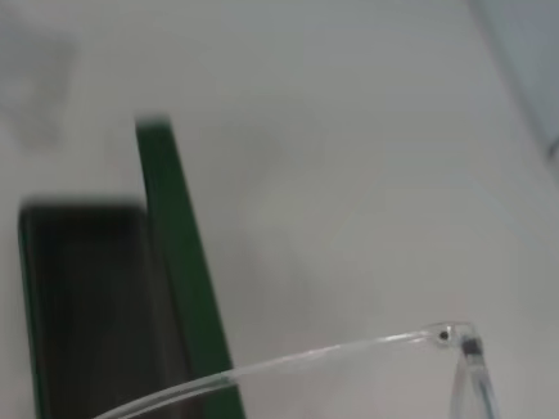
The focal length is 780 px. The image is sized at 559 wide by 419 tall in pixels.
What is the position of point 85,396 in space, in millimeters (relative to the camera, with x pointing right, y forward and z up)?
(-88, 357, -85)

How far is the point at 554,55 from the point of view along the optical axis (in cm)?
57.1

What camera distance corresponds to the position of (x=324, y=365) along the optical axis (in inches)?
16.29

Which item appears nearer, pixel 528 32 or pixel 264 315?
pixel 264 315

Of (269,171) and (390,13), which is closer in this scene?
(269,171)

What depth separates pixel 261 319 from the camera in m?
0.416

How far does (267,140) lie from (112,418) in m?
0.208

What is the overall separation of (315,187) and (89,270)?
15.4 cm

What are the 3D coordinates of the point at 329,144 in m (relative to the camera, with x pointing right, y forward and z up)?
(0.033, 0.509, 0.043)

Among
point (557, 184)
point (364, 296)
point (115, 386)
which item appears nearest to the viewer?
point (115, 386)

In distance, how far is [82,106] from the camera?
461mm

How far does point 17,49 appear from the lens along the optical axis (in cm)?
47.0

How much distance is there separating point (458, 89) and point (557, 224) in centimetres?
12.8

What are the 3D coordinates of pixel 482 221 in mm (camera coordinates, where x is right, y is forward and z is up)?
(135, 513, -8)

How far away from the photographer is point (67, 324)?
0.373 metres

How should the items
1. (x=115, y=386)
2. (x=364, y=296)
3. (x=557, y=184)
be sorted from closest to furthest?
(x=115, y=386) < (x=364, y=296) < (x=557, y=184)

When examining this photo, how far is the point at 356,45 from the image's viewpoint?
57.9 centimetres

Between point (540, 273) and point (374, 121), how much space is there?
0.493 feet

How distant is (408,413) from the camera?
41.5 cm

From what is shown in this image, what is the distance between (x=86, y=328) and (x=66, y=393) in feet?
0.112

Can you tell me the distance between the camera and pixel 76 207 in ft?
1.353

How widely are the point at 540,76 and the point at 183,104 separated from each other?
276 millimetres
